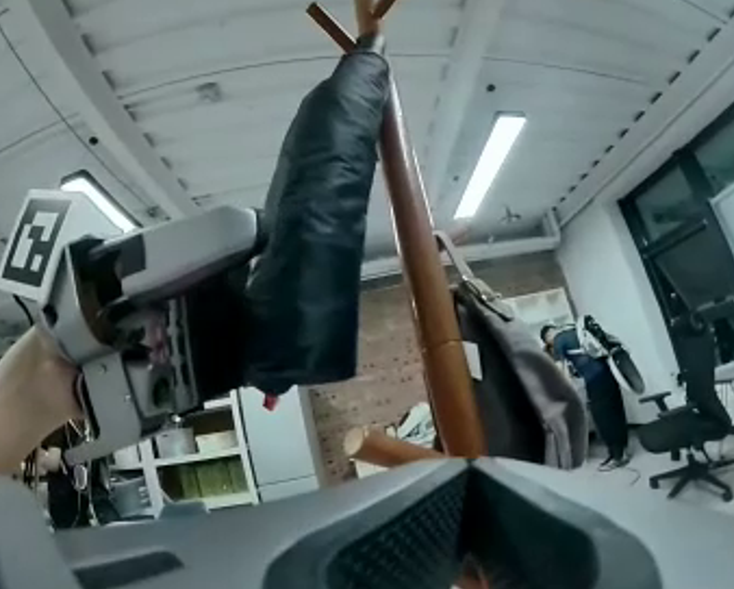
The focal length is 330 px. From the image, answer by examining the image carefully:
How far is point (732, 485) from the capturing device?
0.88 m

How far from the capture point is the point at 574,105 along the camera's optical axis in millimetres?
1744

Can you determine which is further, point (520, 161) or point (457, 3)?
point (520, 161)

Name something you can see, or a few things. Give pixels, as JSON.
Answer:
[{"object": "umbrella", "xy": [322, 227]}]

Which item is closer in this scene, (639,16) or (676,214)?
(639,16)

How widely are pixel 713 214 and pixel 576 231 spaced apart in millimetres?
1404

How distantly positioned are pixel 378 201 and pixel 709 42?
2.72 metres

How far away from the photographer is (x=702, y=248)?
1.68 metres

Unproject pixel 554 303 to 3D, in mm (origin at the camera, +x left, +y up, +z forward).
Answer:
(-1901, -91, 2965)

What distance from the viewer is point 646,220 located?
2244 millimetres

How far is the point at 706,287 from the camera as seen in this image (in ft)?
5.58

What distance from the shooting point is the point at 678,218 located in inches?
73.95

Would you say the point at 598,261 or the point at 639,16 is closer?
the point at 639,16

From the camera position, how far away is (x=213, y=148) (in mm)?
1950

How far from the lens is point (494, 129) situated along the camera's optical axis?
1574 millimetres

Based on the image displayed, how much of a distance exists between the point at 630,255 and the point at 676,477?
1.93 m

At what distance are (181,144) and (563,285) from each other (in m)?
3.58

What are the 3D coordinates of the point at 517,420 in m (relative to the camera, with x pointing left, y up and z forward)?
(-0.101, -0.090, 0.202)
